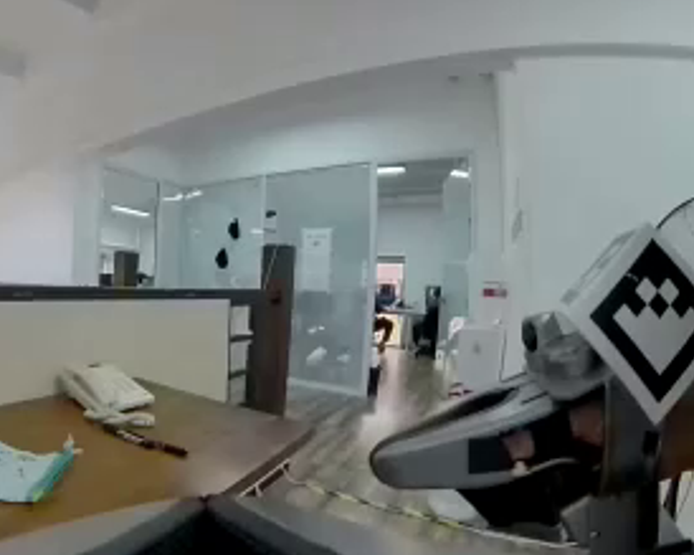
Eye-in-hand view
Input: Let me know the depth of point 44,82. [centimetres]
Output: 306.4 cm.
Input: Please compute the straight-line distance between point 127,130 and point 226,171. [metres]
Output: 1.918 m.
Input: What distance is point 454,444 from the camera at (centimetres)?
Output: 19.3 cm.
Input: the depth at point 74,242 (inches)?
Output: 125.3 in.
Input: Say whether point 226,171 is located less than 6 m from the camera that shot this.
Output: Yes.
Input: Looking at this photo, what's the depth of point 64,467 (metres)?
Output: 0.426 m.
